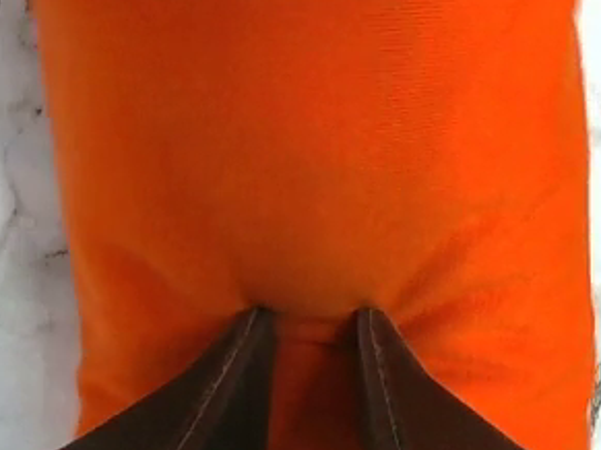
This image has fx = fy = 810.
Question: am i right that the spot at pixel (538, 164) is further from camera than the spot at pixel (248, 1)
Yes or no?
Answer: yes

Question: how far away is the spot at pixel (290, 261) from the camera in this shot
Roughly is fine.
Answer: approximately 129 millimeters

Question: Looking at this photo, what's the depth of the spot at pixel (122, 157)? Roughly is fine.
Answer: approximately 122 millimeters

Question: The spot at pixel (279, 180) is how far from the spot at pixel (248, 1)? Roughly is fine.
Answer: approximately 26 millimeters

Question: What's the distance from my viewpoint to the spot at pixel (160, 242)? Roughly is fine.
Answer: approximately 127 millimeters

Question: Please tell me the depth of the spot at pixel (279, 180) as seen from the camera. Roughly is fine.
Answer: approximately 121 millimeters

